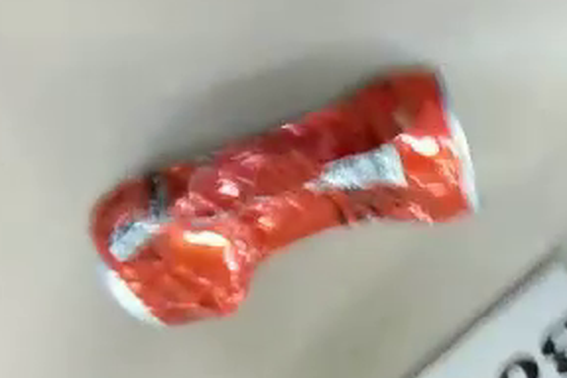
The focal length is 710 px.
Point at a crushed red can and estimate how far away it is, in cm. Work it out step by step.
Location: (286, 193)
Endpoints: (106, 276), (460, 131)
Span in pixels = √((460 - 106)² + (276 - 131)²) = 383 px
Actual span ≈ 11.9 cm
Distance from the camera = focal length × actual span / span in pixels = 710 × 11.9 / 383 = 22.1 cm
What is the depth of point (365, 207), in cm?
22.5
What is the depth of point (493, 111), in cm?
24.9
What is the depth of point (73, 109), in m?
0.26
